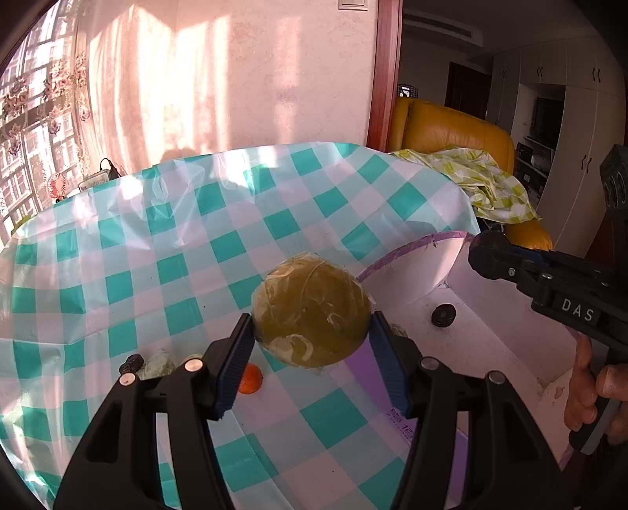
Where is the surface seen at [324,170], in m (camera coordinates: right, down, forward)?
(0.024, -0.193, 0.509)

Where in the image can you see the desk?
(188, 251)

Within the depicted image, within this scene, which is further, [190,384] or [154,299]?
[154,299]

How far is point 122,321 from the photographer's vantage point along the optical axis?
0.940ft

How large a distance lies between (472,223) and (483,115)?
3986 mm

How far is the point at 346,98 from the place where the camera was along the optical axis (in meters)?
0.608

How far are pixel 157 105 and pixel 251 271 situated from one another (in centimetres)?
81.6

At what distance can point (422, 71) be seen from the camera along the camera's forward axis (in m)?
2.976

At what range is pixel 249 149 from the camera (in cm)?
45.1

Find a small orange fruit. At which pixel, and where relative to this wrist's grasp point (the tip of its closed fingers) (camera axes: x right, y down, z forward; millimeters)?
[250,379], offset (-65, 92, 93)

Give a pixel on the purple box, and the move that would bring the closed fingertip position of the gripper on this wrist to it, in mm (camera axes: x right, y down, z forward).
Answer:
(412, 245), offset (125, -50, 154)

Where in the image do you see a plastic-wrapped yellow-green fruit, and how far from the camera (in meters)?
(311, 310), 0.102 meters

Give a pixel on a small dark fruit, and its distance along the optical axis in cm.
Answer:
(444, 315), 30.9 cm

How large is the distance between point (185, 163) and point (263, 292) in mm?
411

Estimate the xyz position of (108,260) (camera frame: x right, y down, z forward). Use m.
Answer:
(-0.381, 0.005, 0.332)

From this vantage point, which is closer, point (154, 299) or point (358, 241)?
point (154, 299)

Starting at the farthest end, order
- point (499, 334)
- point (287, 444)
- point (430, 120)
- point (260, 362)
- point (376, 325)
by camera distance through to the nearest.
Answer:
point (430, 120)
point (499, 334)
point (260, 362)
point (287, 444)
point (376, 325)

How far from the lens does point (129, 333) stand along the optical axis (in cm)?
27.4

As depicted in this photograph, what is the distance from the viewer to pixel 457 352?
0.283 m

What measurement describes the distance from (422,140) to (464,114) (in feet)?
1.204

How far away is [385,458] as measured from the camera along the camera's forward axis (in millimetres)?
182

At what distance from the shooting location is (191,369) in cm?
7.0
